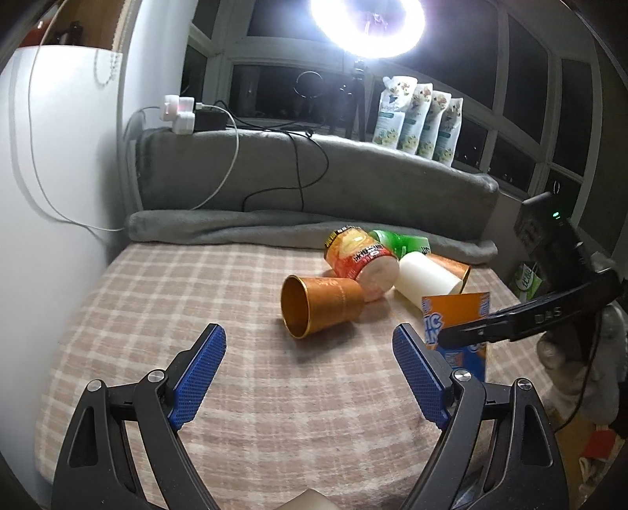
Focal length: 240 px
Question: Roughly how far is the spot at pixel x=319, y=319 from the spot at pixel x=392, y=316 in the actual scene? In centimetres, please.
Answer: Around 13 cm, point to point.

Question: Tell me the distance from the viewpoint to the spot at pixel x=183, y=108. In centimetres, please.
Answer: Depth: 32 cm.

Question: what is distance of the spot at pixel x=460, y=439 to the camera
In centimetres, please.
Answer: 4 cm, roughly.

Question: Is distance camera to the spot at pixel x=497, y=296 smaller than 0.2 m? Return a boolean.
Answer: False

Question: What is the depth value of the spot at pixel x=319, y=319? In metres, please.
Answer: Close to 0.25 m.

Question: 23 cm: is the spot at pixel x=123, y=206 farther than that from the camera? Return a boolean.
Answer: True

